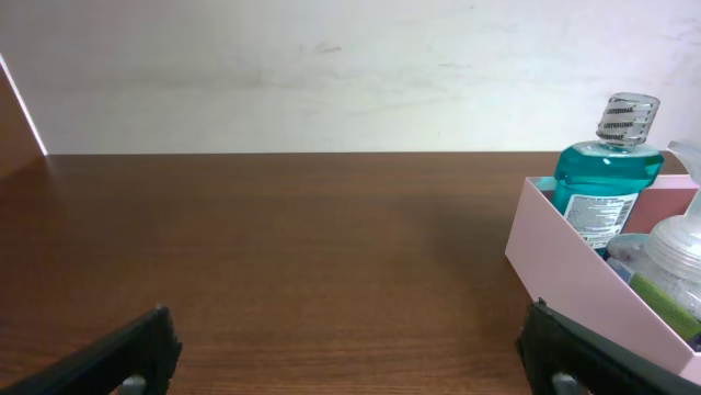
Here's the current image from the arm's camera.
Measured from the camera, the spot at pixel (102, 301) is 33.2 centimeters away.
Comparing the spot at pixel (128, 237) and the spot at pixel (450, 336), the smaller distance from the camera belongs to the spot at pixel (450, 336).
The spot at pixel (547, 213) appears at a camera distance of 29.5 centimeters.
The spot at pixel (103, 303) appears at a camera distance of 32.9 centimeters.
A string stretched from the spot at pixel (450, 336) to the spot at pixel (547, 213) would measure 13.0 centimeters.
